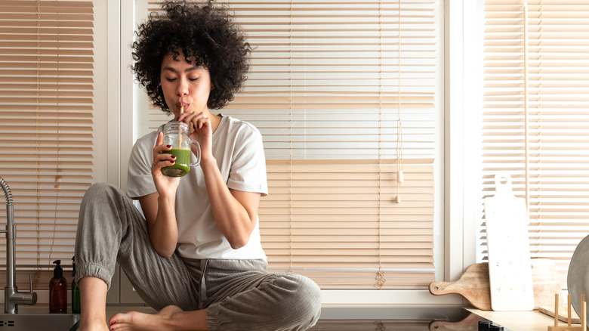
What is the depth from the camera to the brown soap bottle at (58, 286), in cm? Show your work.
Opposite edges: (58, 259), (58, 313)
Physical size across the view ≈ 19.2 cm
Size in pixels = 313 − 259 = 54 px
Focal length ≈ 520 px
Depth = focal length × physical size / size in pixels = 520 × 19.2 / 54 = 184.9 cm
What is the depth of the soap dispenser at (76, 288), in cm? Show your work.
Opposite edges: (74, 256), (74, 313)
Physical size across the view ≈ 20.1 cm
Size in pixels = 313 − 256 = 57 px
Depth = focal length × physical size / size in pixels = 520 × 20.1 / 57 = 183.4 cm
